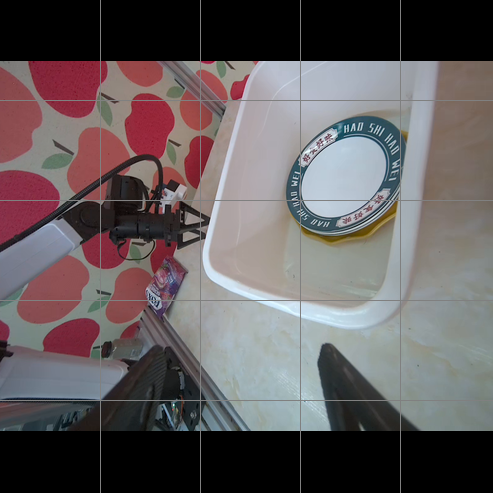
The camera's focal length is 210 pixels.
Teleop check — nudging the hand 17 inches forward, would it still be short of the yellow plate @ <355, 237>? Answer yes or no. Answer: no
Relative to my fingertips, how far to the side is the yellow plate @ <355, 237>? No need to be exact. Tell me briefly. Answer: About 7 inches right, I think.
